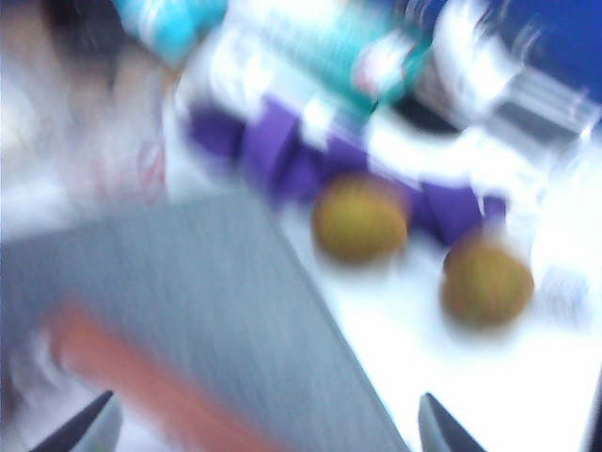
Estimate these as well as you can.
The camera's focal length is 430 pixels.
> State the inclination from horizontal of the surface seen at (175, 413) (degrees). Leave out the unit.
2
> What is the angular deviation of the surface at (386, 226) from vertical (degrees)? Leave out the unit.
59
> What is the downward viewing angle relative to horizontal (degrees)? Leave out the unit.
48
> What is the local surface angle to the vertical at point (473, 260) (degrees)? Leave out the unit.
42
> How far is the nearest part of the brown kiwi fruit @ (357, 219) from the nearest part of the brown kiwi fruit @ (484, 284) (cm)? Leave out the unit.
3.6
